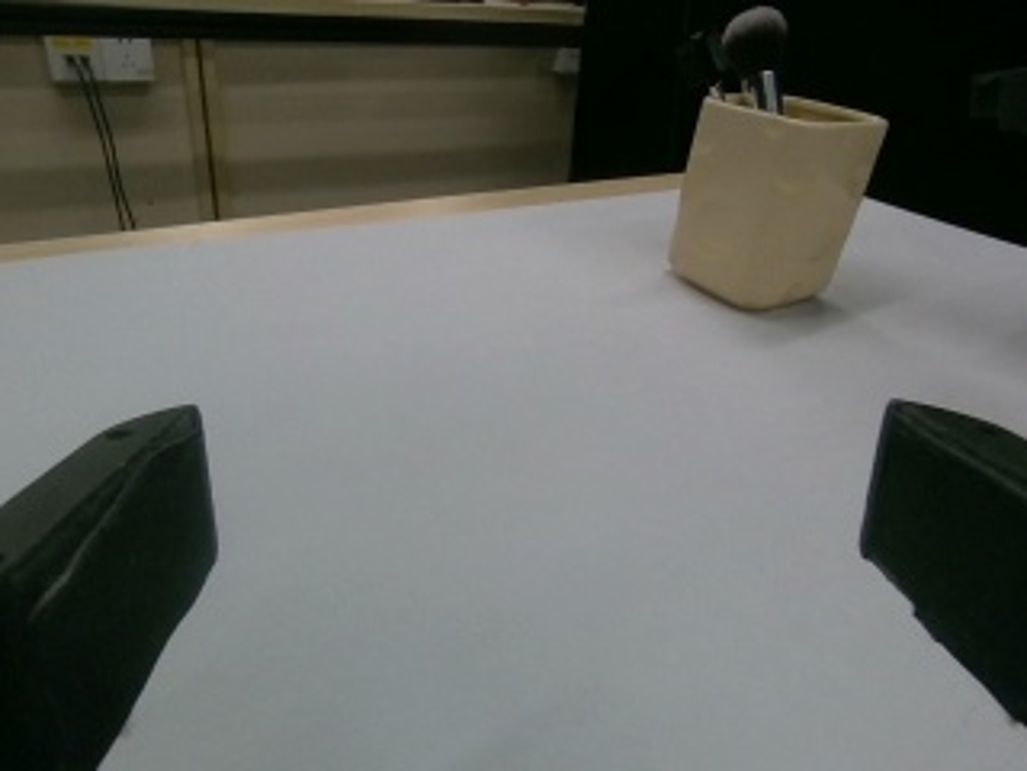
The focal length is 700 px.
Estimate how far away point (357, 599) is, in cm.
20.8
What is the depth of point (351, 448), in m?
0.269
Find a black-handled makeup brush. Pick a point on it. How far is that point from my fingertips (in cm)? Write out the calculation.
Where the fingertips would meet: at (528, 432), depth ≈ 11.4 cm
Black-handled makeup brush: at (759, 30), depth ≈ 37.6 cm
Forward = object depth - fingertip depth = 37.6 - 11.4 = 26.2 cm
Right of the fingertips ≈ 14.8 cm
Down from the fingertips ≈ -20.1 cm
Total distance = √(forward² + right² + down²) = √(26.2² + 14.8² + (-20.1)²) = 36.2 cm
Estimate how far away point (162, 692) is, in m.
0.177
